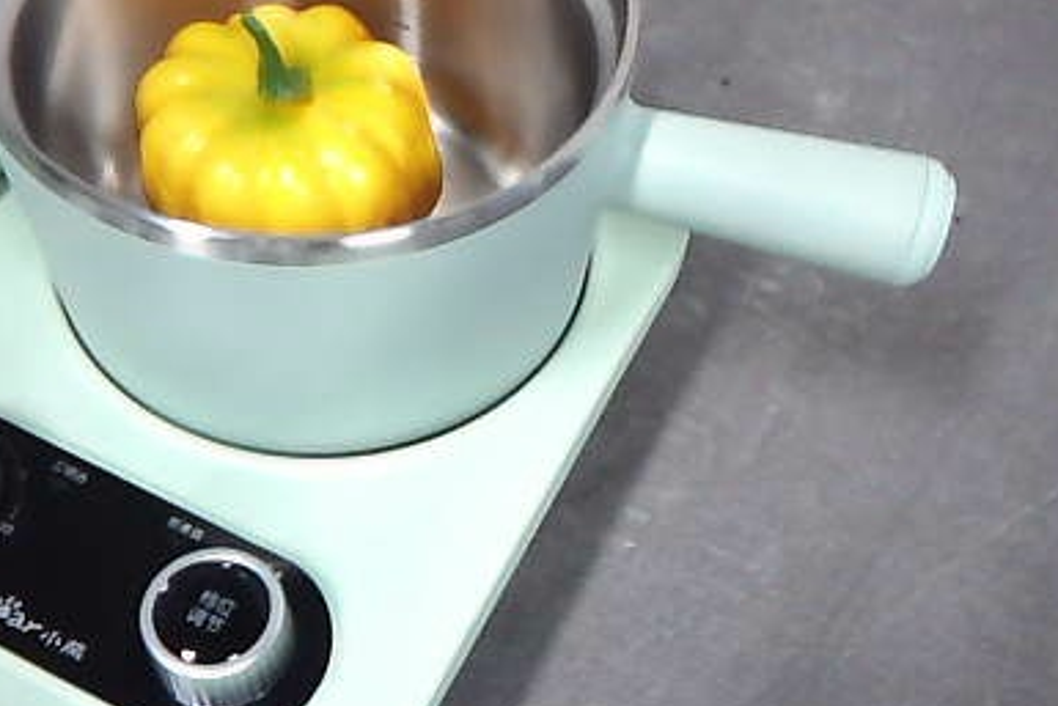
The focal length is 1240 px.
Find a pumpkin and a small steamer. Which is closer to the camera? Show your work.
Pumpkin: pixel (287, 116), depth ≈ 31.6 cm
Small steamer: pixel (336, 314), depth ≈ 27.3 cm
Compare the depths: 27.3 < 31.6
Closer to the camera: small steamer
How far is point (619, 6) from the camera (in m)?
0.288
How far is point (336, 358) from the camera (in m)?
0.287
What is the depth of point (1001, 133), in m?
0.474
